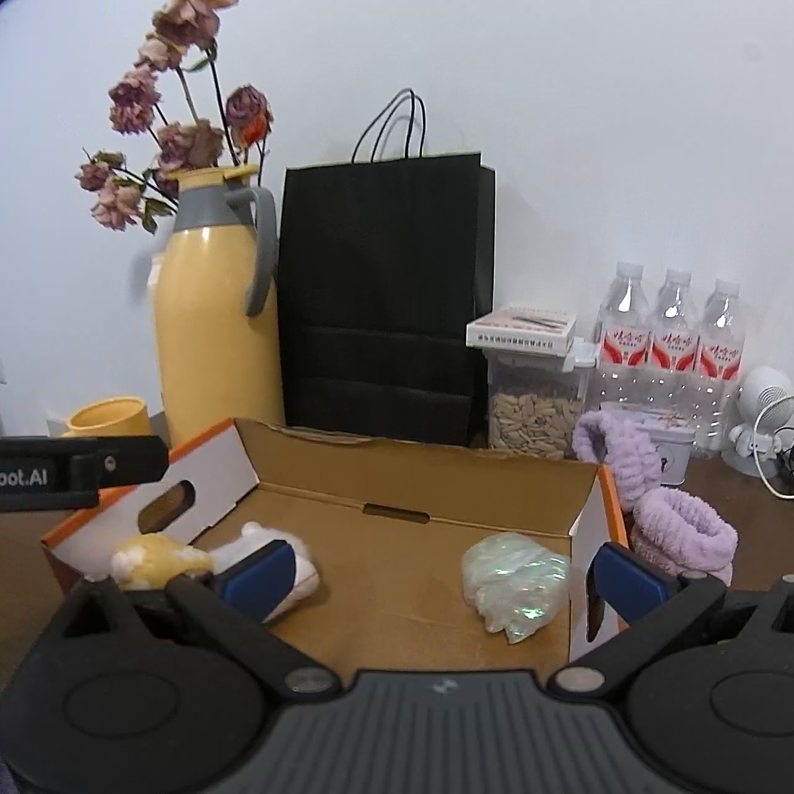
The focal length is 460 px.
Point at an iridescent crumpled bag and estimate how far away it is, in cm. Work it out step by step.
Pixel: (517, 580)
Opposite edges: (486, 631), (534, 541)
Apparent size = √((534 − 486)² + (631 − 541)²) = 102 px
Real size ≈ 6.1 cm
Distance = focal length × real size ÷ apparent size = 460 × 6.1 ÷ 102 = 27.5 cm
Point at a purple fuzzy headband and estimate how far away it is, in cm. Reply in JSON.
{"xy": [681, 534], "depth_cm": 29.8}
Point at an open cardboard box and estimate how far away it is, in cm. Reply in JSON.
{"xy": [421, 478], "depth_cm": 37.8}
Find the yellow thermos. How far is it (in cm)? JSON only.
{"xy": [217, 323], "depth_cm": 39.9}
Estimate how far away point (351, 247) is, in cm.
49.5
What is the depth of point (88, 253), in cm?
73.0
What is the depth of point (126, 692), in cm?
4.4
